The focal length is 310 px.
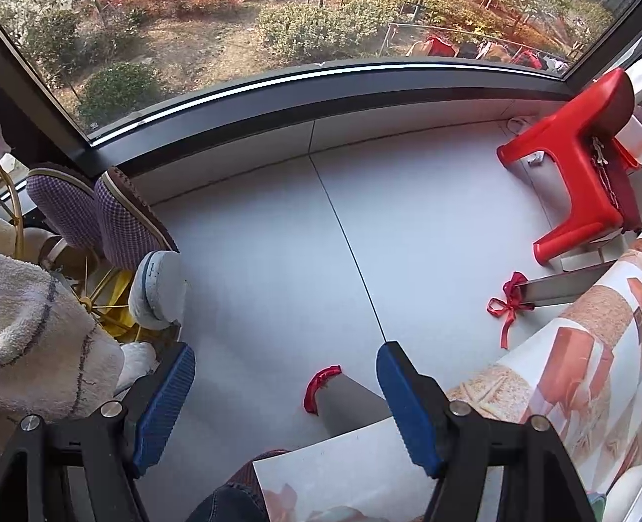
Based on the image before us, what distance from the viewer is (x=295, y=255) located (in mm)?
640

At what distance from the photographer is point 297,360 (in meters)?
0.59

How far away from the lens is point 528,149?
0.71 m

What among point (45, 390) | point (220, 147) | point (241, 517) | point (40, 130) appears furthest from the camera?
point (220, 147)

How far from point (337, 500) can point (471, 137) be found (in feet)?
3.20

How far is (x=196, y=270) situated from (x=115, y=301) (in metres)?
0.19

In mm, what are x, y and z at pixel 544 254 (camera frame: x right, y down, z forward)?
(651, -24, 722)

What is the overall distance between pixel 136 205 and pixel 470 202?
0.76 m

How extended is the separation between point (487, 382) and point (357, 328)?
1.678ft

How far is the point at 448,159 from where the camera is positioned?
77.0 cm

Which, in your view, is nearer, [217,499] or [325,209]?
[217,499]

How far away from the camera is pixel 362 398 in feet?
1.23

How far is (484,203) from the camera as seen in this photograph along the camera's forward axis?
75.8 cm

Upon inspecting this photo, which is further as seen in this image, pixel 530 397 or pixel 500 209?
pixel 500 209

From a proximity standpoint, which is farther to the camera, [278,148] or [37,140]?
[278,148]

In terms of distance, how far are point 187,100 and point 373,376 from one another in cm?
66.6

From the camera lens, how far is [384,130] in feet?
2.36

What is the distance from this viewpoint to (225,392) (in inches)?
21.82

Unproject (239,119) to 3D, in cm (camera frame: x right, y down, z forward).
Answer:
(-14.0, -25.5, 49.8)

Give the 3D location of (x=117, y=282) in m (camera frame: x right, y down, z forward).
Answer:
(-0.363, 0.038, 0.468)

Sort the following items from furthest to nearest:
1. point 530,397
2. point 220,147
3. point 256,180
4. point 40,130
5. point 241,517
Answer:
point 256,180 → point 220,147 → point 241,517 → point 40,130 → point 530,397

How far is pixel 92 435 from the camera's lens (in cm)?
5.1

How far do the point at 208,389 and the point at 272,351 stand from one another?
153 millimetres
